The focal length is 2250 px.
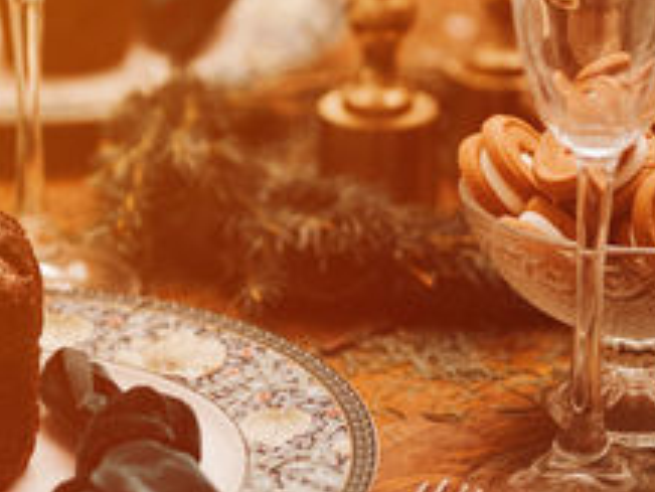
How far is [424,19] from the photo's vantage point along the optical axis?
180cm

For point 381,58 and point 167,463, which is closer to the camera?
point 167,463

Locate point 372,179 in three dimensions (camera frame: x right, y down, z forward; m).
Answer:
(0.03, -0.04, 1.43)

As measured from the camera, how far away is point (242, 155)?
139cm

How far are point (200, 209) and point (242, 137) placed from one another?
0.16m

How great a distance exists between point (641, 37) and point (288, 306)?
0.41m

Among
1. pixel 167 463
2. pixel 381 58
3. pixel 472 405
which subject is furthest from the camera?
pixel 381 58

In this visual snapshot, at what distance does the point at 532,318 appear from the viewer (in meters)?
1.31

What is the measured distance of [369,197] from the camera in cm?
134

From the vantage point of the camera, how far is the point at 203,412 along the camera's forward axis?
1.12 meters

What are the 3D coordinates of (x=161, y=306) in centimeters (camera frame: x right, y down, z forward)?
(-9, 3, 122)

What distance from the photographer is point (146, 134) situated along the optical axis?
4.60 ft

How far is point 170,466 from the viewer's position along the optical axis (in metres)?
0.98

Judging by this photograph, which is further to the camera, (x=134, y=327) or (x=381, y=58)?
(x=381, y=58)

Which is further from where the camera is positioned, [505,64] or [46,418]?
[505,64]

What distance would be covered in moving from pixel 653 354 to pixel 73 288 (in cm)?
33

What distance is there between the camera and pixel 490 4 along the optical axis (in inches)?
62.0

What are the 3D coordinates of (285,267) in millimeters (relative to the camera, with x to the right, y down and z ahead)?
(-24, 12, 1318)

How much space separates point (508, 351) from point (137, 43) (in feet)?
1.90

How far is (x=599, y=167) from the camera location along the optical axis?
3.36 feet

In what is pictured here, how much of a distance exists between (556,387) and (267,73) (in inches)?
20.6

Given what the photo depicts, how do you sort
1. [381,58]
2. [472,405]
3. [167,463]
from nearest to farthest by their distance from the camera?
[167,463] → [472,405] → [381,58]

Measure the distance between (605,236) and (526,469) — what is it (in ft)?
0.50
